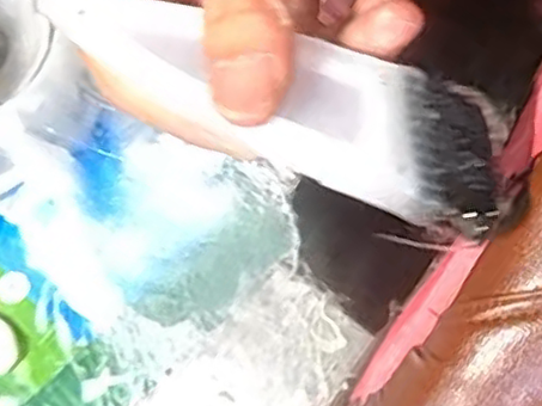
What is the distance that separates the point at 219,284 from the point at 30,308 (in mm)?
78

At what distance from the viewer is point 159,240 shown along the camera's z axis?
1.033 feet

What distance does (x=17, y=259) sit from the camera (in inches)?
12.69

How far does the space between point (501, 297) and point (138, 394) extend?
0.155 m

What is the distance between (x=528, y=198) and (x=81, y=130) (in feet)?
0.596

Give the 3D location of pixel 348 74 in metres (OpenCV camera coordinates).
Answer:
(0.022, -0.036, 0.214)

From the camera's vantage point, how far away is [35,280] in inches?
12.61

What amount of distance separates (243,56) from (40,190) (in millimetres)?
153

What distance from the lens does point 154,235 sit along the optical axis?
12.42 inches

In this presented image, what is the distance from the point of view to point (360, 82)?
0.213m

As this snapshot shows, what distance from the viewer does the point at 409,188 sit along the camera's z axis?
19.9 cm

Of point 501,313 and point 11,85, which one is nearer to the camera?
point 501,313

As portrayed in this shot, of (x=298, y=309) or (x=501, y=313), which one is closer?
(x=501, y=313)

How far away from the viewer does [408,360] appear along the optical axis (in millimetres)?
240

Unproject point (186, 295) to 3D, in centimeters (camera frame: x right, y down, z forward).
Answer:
(-3.4, 3.7, 31.0)

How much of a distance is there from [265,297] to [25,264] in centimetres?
10.0

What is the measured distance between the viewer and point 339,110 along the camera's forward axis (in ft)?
0.695

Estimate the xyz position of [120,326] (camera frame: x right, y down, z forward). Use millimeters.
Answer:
(-60, 50, 311)

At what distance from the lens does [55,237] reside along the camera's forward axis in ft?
1.046

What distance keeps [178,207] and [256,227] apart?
0.033 m

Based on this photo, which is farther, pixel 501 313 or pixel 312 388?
pixel 312 388
